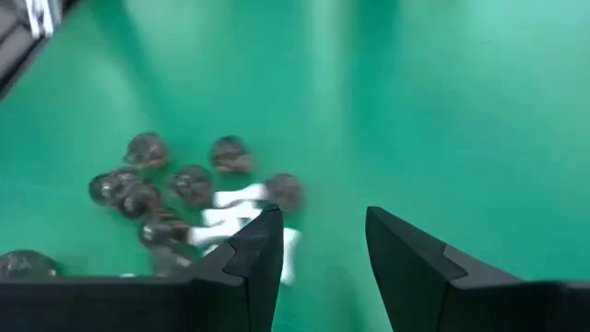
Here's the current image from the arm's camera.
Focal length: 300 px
Q: How far is the surface at (541,171) from the surface at (338,260)? Answer in a sentence.
A: That's roughly 0.13 m.
Q: The surface at (81,207) vs the surface at (281,65): is the first one farther from the camera? True or false?
A: False.
Q: Depth order question: does the surface at (541,171) come after the surface at (323,34) going away from the camera? True or false?
A: False.
